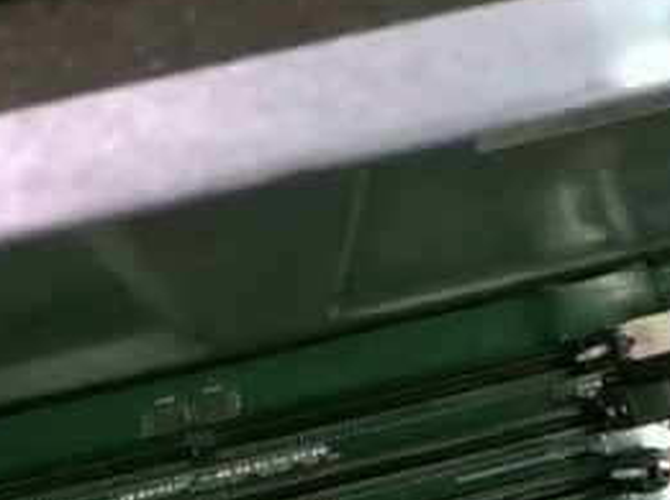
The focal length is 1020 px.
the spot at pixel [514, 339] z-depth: 18.7 centimeters
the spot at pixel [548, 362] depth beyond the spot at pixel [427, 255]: 4.0 centimeters
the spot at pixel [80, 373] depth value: 17.7 centimeters
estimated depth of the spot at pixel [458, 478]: 18.2 centimeters
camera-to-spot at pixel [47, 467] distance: 18.1 centimeters
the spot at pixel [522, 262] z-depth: 17.6 centimeters
